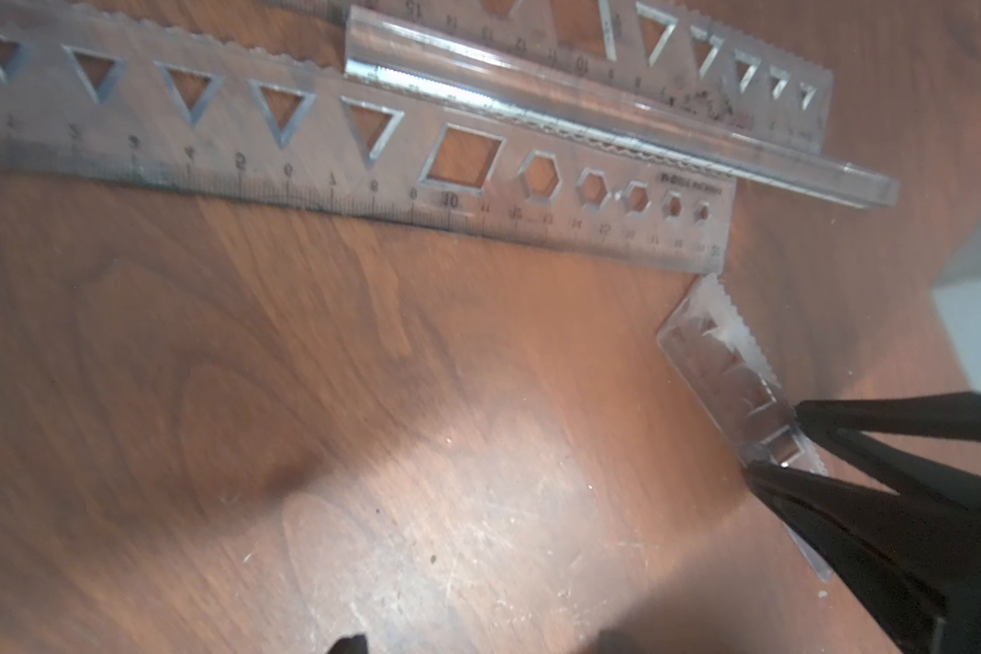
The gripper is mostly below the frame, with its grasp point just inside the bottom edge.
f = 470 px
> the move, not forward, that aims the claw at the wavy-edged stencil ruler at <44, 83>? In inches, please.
Left: 3.6 inches, up: 3.8 inches.
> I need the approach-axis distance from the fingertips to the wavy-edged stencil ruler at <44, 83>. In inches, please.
1.9 inches.
